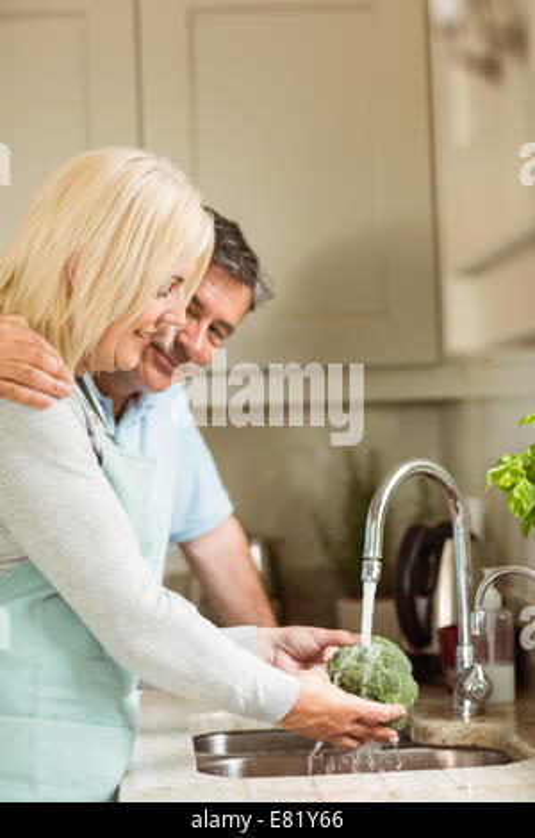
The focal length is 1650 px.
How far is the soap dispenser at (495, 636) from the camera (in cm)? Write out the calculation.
Endpoints: (492, 583), (495, 705)
Physical size ≈ 17.6 cm
Apparent size = √((495 − 492)² + (705 − 583)²) = 122 px
Distance from the camera = focal length × physical size / apparent size = 1650 × 17.6 / 122 = 238.0 cm
